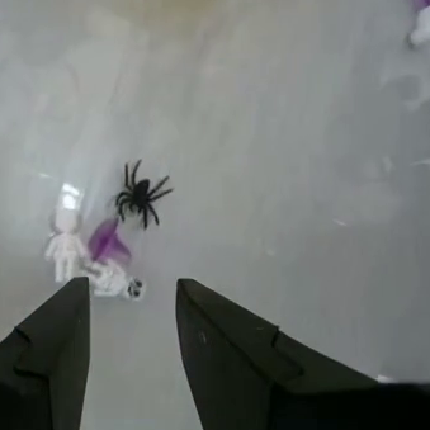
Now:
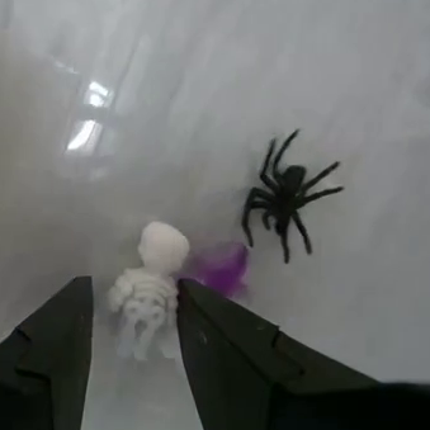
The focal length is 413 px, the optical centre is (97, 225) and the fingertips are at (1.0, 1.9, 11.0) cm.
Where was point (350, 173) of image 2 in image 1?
[177, 180]
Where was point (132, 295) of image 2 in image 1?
[56, 248]
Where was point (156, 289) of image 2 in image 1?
[69, 242]
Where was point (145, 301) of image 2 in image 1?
[63, 249]
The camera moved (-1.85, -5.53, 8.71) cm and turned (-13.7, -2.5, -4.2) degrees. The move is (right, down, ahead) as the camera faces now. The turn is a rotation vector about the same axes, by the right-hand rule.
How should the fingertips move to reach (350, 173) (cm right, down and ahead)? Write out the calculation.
Match in image 1: (177, 180)
Lens distortion: small
With the camera's turn undone = (177, 180) rotated by (13.7, 2.5, 4.2) degrees = (208, 82)
Parallax in x = 208 - 350 = -142 px
Pixels from centre = 208 - 97 = 111 px
Depth = (focal length * move right - pixels from centre * move ahead) / parallax = (413 * (-1.85) - 111 * 8.71) / (-142) = (-764.05 - 966.81) / (-142) = -1730.86 / (-142) = 12.2 cm
Right of the camera = (x - centre x) * depth / focal length = (350 - 97) * 12.2 / 413 = 7.5 cm
Down from the camera = (y - centre y) * depth / focal length = (173 - 225) * 12.2 / 413 = -1.5 cm
Offset = (right, down, depth) - fingertips = (7.5, -1.5, 12.2) - (1.0, 1.9, 11.0) = (6.5, -3.4, 1.2) cm
Between the fingers? no
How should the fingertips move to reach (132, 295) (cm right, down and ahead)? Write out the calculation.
Match in image 1: (56, 248)
Lens distortion: small
With the camera's turn undone = (56, 248) rotated by (13.7, 2.5, 4.2) degrees = (76, 146)
Parallax in y = 146 - 295 = -149 px
Pixels from centre = 146 - 225 = -79 px
Depth = (focal length * move down - pixels from centre * move ahead) / parallax = (413 * (-5.53) - (-79) * 8.71) / (-149) = (-2283.89 - (-688.09)) / (-149) = -1595.8 / (-149) = 10.7 cm
Right of the camera = (x - centre x) * depth / focal length = (132 - 97) * 10.7 / 413 = 0.9 cm
Down from the camera = (y - centre y) * depth / focal length = (295 - 225) * 10.7 / 413 = 1.8 cm
Offset = (right, down, depth) - fingertips = (0.9, 1.8, 10.7) - (1.0, 1.9, 11.0) = (-0.1, -0.1, -0.3) cm
Between the fingers? yes
